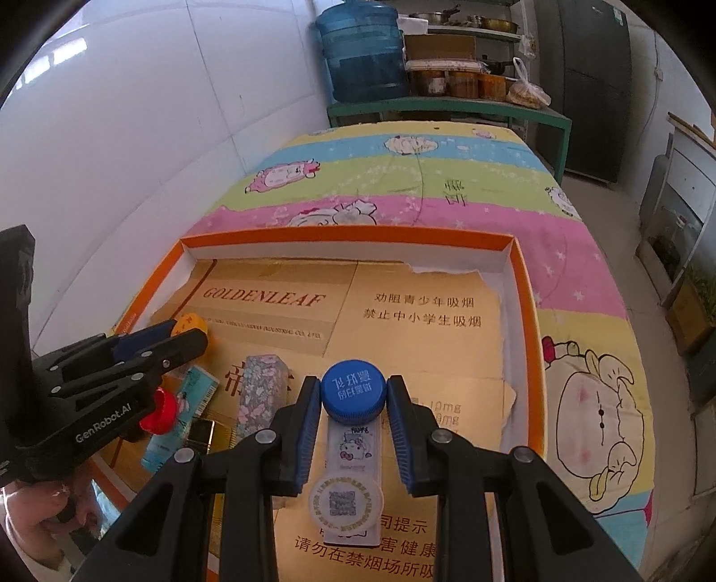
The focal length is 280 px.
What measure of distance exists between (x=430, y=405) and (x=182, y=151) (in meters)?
0.440

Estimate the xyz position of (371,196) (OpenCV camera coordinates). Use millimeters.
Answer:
(16, -123, 273)

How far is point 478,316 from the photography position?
6.22 inches

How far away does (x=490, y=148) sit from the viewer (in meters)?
0.341

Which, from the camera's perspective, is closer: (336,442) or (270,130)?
(336,442)

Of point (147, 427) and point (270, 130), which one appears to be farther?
point (270, 130)

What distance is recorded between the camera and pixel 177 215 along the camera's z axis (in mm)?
314

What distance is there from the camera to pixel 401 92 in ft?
2.192

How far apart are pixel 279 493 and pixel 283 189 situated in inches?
13.86

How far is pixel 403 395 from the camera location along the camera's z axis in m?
0.100

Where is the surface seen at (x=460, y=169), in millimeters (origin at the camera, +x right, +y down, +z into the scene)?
(132, -180, 295)

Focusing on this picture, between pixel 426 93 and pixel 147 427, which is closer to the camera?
pixel 147 427

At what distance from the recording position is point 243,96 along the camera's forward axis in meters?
0.376

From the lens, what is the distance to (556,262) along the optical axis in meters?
0.180

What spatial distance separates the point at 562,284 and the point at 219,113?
535 millimetres

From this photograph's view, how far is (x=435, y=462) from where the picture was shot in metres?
0.068

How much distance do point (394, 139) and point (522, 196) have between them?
0.260 metres

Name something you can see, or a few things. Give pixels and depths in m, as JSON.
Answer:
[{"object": "blue cap", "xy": [353, 396], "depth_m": 0.114}, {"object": "floral box", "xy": [259, 390], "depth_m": 0.129}, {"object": "white Hello Kitty pack", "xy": [353, 466], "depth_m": 0.108}]
